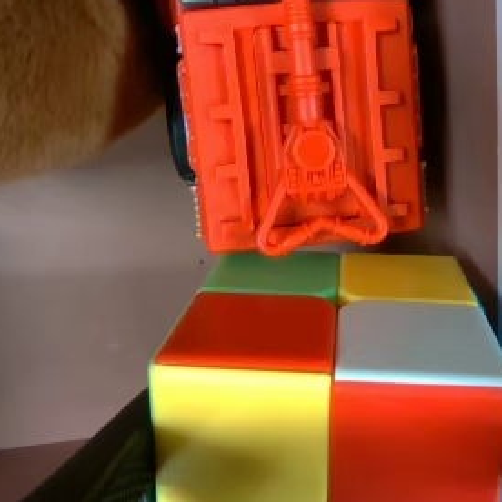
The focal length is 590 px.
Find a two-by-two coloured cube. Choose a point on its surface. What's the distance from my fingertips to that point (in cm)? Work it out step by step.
Where the fingertips would meet: at (331, 416), depth ≈ 9.5 cm
Two-by-two coloured cube: at (240, 368), depth ≈ 7.8 cm
Ahead = object depth - fingertip depth = 7.8 - 9.5 = -1.7 cm
Right of the fingertips ≈ -1.2 cm
Down from the fingertips ≈ -1.2 cm
Total distance = √(ahead² + right² + down²) = √((-1.7)² + (-1.2)² + (-1.2)²) = 2.4 cm
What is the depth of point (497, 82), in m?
0.101
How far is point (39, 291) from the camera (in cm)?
18.1
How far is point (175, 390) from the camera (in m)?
0.078
